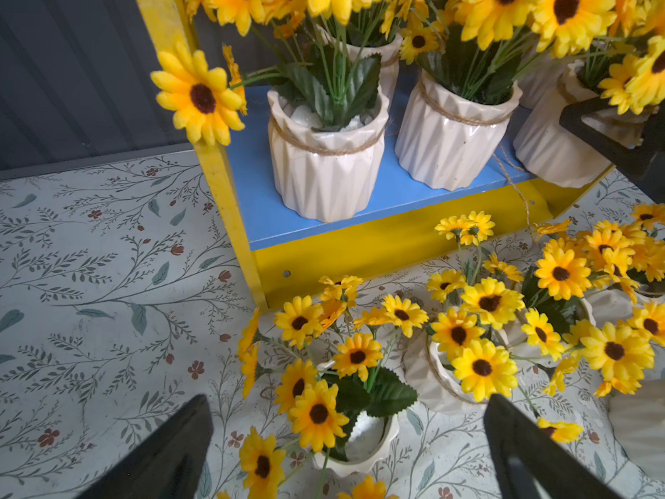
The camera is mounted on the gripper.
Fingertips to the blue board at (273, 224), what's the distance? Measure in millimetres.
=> 164
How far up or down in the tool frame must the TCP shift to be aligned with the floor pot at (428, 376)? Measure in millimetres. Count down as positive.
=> 136
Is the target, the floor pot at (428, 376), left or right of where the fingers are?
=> right
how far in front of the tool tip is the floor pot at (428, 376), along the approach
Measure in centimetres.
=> 12.6
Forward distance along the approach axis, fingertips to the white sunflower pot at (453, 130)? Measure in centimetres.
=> 18.3
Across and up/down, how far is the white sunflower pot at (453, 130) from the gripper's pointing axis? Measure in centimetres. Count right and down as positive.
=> [8.7, -6.6]
